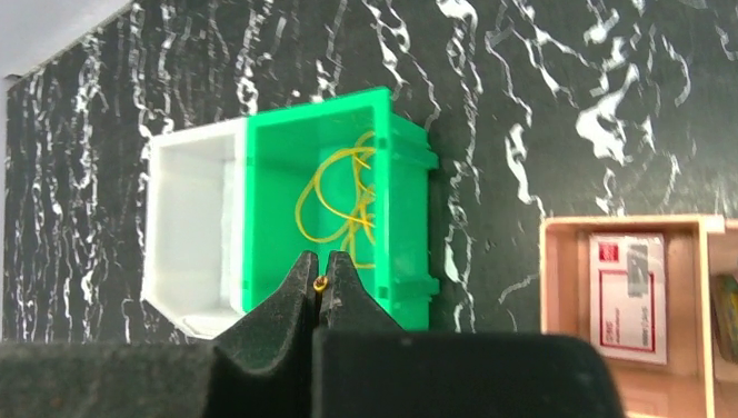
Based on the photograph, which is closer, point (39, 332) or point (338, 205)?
point (338, 205)

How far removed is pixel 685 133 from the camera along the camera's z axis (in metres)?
0.28

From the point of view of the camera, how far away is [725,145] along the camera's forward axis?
267mm

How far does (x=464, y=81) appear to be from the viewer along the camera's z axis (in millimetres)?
350

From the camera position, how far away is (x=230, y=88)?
19.05 inches

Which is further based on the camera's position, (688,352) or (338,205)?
(338,205)

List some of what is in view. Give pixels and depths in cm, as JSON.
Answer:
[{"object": "organiser", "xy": [556, 267], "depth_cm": 24.1}, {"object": "green bin", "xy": [261, 178], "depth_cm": 35.2}]

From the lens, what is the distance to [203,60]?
20.04 inches

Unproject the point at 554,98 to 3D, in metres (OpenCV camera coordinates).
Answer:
(0.120, -0.072, 0.316)

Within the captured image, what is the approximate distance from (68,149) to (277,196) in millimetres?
462

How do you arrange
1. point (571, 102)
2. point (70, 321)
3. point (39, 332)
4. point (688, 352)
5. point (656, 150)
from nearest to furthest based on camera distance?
point (688, 352) → point (656, 150) → point (571, 102) → point (70, 321) → point (39, 332)

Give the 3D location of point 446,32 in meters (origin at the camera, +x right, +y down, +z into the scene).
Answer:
(0.057, -0.132, 0.361)

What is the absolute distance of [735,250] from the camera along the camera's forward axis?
24.7 centimetres

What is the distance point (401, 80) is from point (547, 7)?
0.372ft

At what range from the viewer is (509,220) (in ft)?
1.07

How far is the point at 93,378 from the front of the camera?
0.102 ft

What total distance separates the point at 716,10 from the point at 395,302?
24.4 centimetres

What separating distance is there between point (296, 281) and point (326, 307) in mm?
19
